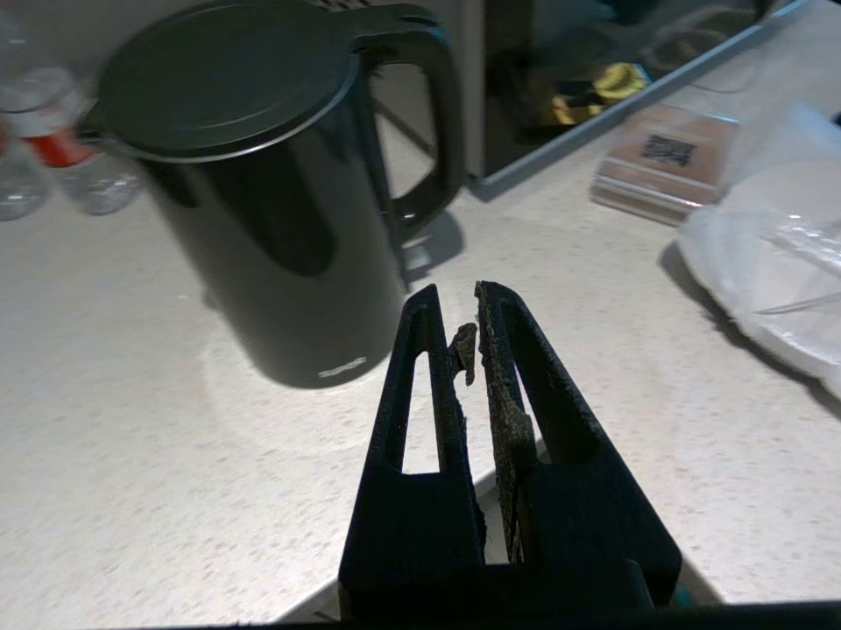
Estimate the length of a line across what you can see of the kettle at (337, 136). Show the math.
Real size ≈ 17.3 cm
Opposite edges: (186, 253), (449, 51)
Size in pixels = √((449 − 186)² + (253 − 51)²) = 332 px
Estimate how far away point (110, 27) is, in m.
0.592
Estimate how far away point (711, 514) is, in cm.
35.0
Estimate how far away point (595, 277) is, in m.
0.454
